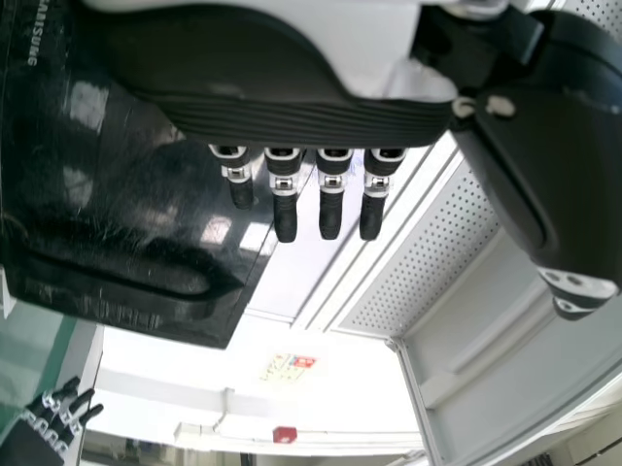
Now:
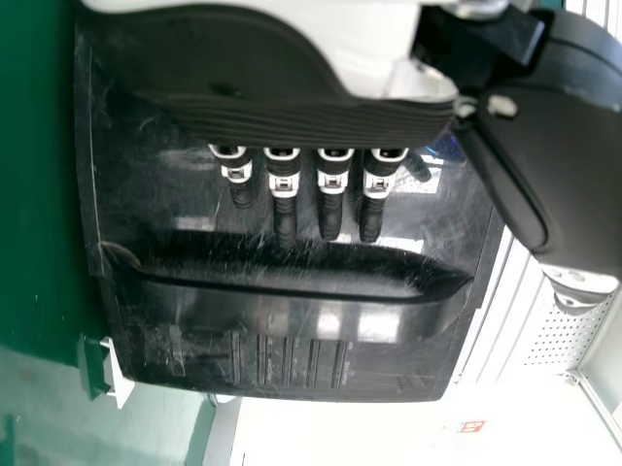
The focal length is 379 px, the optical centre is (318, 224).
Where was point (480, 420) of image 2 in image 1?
[311, 359]
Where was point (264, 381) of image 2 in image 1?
[104, 315]
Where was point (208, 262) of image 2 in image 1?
[70, 242]
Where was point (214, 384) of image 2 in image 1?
[71, 311]
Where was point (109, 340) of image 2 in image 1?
[2, 269]
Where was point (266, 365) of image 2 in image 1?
[105, 307]
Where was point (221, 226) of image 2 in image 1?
[80, 222]
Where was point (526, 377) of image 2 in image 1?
[353, 333]
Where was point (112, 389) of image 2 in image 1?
[2, 304]
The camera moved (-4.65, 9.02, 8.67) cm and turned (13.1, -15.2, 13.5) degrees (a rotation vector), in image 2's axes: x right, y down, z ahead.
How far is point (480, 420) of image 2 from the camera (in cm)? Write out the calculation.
Match in image 1: (311, 359)
Lens distortion: too large to triangulate
Estimated depth ≈ 82.7 cm
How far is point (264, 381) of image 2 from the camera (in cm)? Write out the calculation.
Match in image 1: (104, 315)
Lens distortion: too large to triangulate
Estimated depth ≈ 22.9 cm
